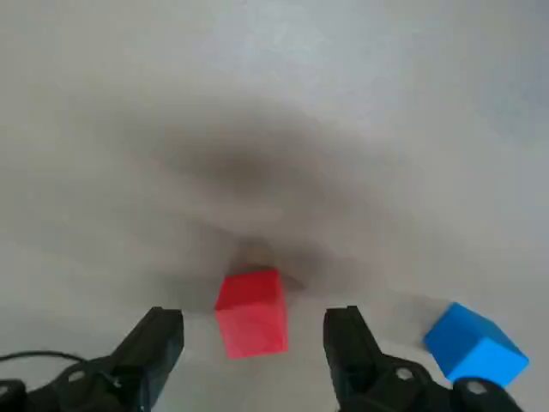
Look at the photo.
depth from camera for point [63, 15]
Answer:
6.4 inches.
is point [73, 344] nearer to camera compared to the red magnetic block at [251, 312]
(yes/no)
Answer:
No.
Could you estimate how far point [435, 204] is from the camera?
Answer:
7.7 inches, roughly.
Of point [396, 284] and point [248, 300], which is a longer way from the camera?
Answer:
Probably point [396, 284].
